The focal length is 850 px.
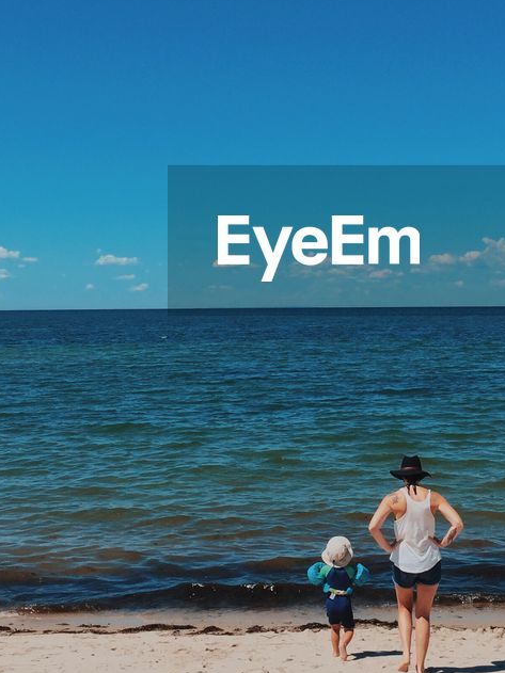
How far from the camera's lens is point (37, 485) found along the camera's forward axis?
18.5 metres

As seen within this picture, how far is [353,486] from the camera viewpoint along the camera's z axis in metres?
17.6

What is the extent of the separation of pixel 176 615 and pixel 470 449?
11595 mm

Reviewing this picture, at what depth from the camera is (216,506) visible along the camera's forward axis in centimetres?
1633

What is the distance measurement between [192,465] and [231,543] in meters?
5.95

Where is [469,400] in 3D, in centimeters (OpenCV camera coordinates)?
(793, 235, 3081)

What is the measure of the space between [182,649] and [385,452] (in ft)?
38.3

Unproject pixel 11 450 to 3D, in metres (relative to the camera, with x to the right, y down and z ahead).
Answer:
(-6.06, 2.84, 22.54)

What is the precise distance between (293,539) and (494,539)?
329 centimetres

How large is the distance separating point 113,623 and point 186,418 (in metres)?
16.2

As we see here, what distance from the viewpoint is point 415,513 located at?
27.5 ft

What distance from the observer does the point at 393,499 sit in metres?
8.45

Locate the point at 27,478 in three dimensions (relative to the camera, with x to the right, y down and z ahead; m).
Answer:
(-4.83, 3.03, 19.29)

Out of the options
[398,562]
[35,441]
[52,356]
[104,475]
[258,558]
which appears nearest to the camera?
[398,562]

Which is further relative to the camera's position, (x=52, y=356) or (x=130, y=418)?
(x=52, y=356)

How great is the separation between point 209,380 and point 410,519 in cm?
3234

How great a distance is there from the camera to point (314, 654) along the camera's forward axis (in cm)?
960

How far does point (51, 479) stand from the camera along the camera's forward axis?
19.1 metres

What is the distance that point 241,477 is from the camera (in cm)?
1857

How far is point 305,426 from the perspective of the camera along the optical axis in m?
25.1

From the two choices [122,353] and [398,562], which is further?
[122,353]

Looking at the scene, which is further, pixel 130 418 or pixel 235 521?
pixel 130 418

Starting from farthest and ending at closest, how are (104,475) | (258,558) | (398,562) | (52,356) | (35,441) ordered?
(52,356)
(35,441)
(104,475)
(258,558)
(398,562)
